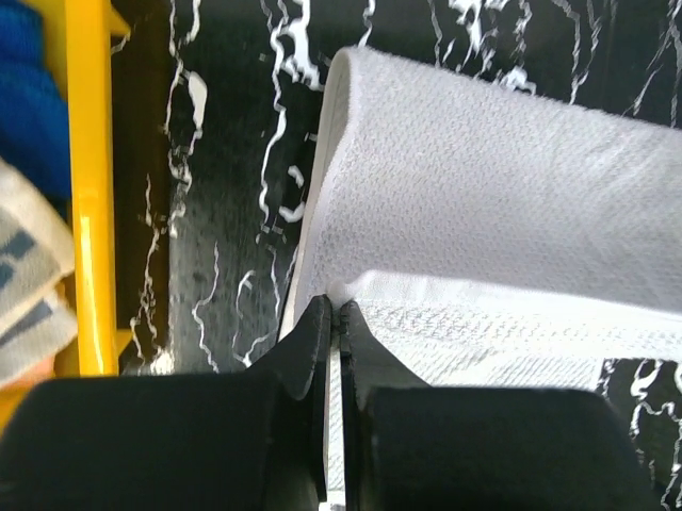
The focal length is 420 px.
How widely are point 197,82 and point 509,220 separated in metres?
0.183

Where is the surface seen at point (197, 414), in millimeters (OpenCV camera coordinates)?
(-13, 14, 38)

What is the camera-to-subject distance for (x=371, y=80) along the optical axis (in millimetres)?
210

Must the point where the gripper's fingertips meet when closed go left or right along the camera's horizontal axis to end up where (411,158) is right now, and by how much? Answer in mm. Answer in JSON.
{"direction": "right", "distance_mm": 38}

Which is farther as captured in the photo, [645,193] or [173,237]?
[645,193]

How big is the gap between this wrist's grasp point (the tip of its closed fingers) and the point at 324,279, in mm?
48

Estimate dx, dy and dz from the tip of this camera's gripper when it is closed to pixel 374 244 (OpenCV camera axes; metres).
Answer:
(0.018, -0.027, 0.056)

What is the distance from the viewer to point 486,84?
23.7 centimetres

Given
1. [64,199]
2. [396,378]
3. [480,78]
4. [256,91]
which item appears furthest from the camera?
[480,78]

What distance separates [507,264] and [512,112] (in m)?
0.091

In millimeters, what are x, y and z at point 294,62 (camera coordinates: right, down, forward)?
(-25, -105, 220)

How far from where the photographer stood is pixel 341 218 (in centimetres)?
20.2

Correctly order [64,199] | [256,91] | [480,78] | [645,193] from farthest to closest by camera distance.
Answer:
1. [645,193]
2. [480,78]
3. [256,91]
4. [64,199]

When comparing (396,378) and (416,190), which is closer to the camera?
(396,378)

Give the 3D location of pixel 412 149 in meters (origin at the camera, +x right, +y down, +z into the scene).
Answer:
(0.037, -0.058, 0.218)

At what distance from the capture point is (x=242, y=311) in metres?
0.240

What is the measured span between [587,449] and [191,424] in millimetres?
33

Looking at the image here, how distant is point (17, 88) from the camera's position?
0.171 meters

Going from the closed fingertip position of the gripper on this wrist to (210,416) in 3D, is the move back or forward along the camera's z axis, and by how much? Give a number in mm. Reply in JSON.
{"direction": "back", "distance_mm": 109}

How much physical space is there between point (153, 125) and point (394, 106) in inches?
4.90

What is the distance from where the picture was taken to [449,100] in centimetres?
22.7

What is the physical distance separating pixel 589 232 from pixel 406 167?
126 mm

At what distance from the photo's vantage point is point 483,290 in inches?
8.57

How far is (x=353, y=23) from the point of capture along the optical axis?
222 mm

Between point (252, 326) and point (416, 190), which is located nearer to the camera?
point (416, 190)

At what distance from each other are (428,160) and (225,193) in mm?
111

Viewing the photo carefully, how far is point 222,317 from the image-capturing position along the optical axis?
0.780 feet
